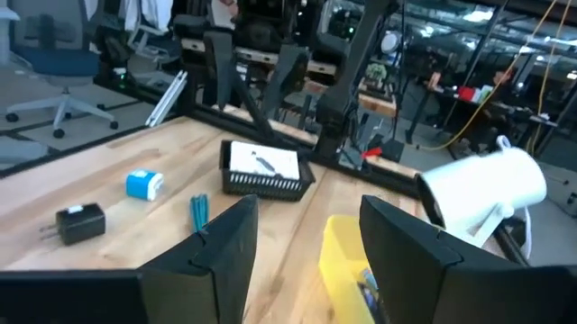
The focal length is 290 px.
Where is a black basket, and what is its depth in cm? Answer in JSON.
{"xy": [243, 184], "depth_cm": 45.9}
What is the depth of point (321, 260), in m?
0.37
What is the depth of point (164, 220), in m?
0.39
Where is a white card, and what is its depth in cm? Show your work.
Location: (261, 160)
Endpoints: (231, 155), (297, 164)
Span in the image = √((297 − 231)² + (164 − 155)²) = 67 px
Real span ≈ 11.3 cm
Depth = focal length × real span ÷ span in the image = 290 × 11.3 ÷ 67 = 48.9 cm
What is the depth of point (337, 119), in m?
0.60
